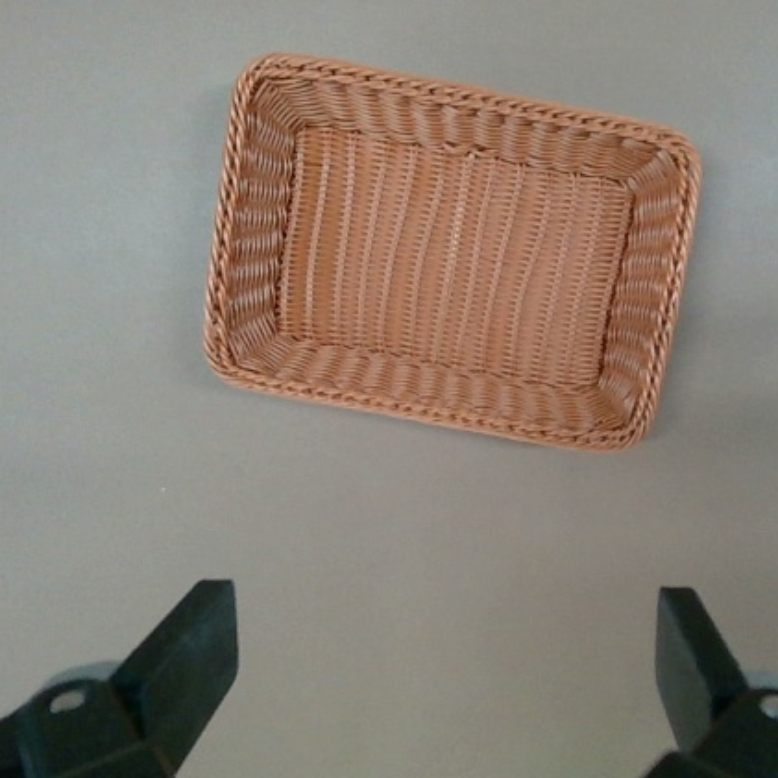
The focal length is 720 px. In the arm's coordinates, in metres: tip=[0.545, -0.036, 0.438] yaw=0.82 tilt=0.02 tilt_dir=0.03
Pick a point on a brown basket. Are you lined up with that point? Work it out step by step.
Brown basket: pixel (250, 218)
Where the gripper would land: (476, 380)
Error right in the picture ≈ -0.168 m
Error up in the picture ≈ 0.130 m
Picture right, in the arm's axes = (cos(yaw), sin(yaw)) = (cos(0.82), sin(0.82)) = (0.682, 0.731)
Picture up, in the arm's axes = (-sin(yaw), cos(yaw)) = (-0.731, 0.682)
Move = error right × picture right + error up × picture up = -0.168 × (0.682, 0.731) + 0.130 × (-0.731, 0.682) = (-0.210, -0.034) m
New position = tip + move = (0.545, -0.036) + (-0.210, -0.034) = (0.335, -0.070) m
Length of the move = √((-0.210)² + (-0.034)²) = 0.213 m
Lined up (within 0.02 m)? 0.213 ≥ 0.02, so no
